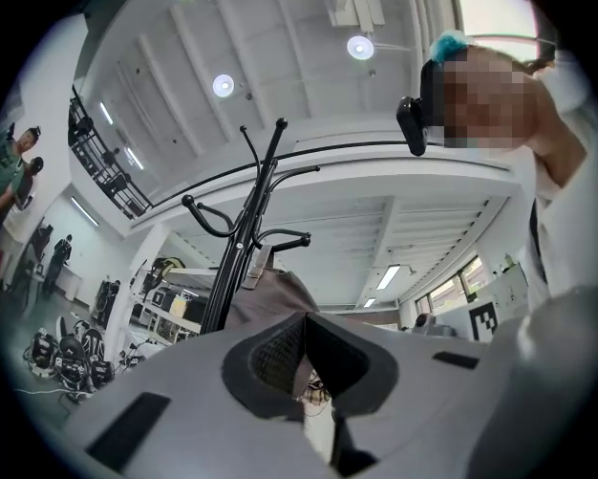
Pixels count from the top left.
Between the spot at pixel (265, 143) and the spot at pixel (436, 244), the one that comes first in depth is the spot at pixel (436, 244).
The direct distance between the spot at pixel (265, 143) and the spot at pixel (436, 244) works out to 4.98m.
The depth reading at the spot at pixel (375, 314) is 5.03m.
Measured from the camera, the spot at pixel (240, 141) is 3.79m away.
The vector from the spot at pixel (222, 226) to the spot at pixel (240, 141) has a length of 3.29m.
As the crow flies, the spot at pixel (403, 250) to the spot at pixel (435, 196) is 1.29m.
